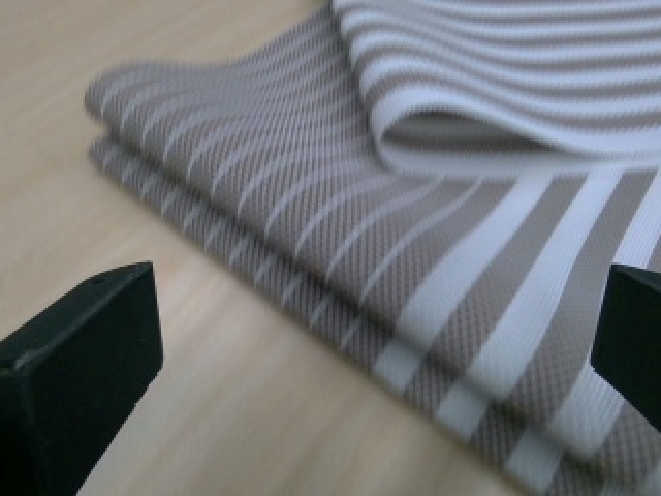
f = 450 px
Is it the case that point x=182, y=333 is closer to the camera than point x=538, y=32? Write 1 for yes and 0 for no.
1
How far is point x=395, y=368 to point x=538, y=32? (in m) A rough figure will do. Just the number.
0.22
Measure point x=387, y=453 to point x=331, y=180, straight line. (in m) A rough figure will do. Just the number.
0.09
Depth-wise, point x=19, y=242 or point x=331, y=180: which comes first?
point x=331, y=180
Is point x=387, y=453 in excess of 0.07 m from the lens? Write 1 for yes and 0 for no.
1
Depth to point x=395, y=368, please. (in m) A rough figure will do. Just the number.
0.14
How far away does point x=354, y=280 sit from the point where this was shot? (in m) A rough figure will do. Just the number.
0.13
